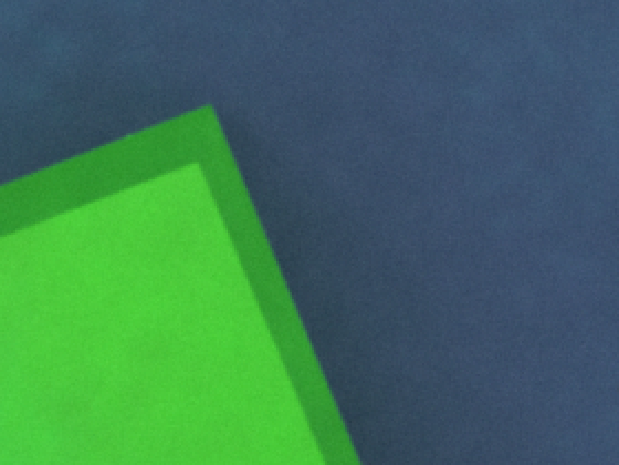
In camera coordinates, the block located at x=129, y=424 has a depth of 0.11 metres.
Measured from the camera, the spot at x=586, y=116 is 0.13 metres away.
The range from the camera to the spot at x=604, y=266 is 0.13 metres.
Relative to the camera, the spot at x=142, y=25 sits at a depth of 0.13 metres.
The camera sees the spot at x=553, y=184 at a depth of 0.13 metres.
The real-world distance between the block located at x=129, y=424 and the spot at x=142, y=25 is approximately 0.04 metres.
